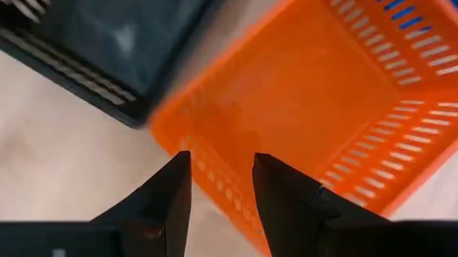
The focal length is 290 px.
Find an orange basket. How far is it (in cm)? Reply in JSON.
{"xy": [332, 103], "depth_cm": 19.1}
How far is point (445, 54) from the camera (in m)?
0.155
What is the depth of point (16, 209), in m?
0.186
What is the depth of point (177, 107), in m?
0.140
